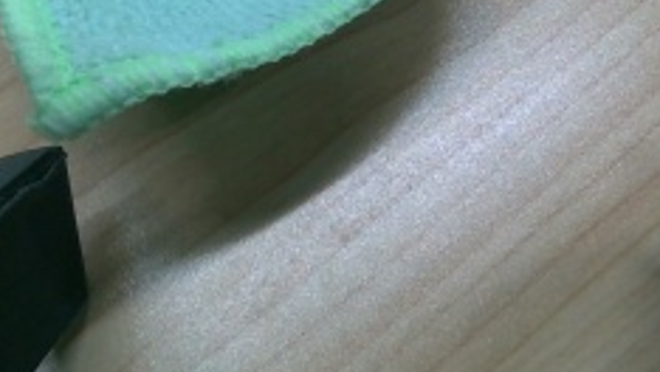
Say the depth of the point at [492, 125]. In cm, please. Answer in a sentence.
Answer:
Measured from the camera, the point at [492, 125] is 10.8 centimeters away.
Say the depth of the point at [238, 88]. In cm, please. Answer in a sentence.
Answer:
Measured from the camera, the point at [238, 88] is 11.2 centimeters away.
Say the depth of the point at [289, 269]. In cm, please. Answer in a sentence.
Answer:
Measured from the camera, the point at [289, 269] is 10.0 centimeters away.
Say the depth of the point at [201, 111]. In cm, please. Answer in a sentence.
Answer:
Measured from the camera, the point at [201, 111] is 11.0 centimeters away.
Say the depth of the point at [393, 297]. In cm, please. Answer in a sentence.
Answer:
Measured from the camera, the point at [393, 297] is 9.8 centimeters away.
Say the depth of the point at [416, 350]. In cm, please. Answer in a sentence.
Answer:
Measured from the camera, the point at [416, 350] is 9.5 centimeters away.
